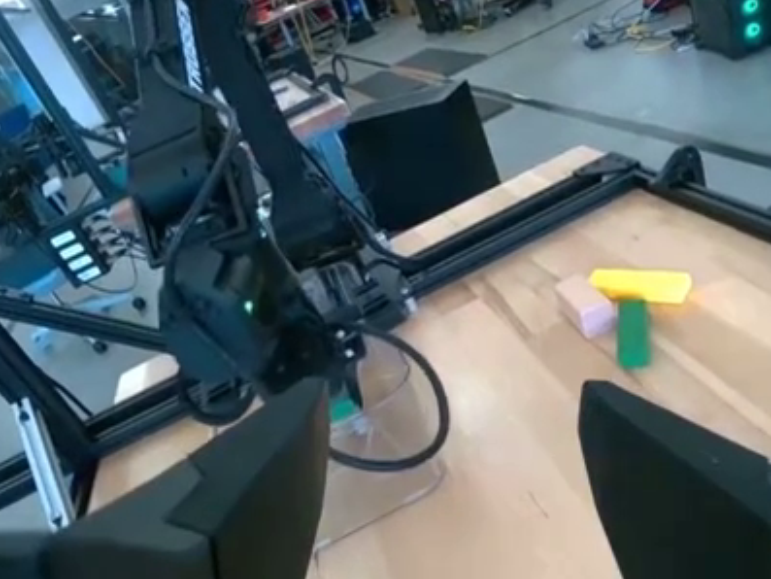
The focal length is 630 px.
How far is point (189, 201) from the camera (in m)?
0.408
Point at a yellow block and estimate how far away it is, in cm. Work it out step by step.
Position in the image: (655, 284)
Opposite edges: (589, 280), (690, 288)
Size in pixels = √((690 − 589)² + (288 − 280)²) = 101 px
Actual size ≈ 8.9 cm
Depth = focal length × actual size / size in pixels = 630 × 8.9 / 101 = 55.5 cm
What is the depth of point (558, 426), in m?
0.487
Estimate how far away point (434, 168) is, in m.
2.610
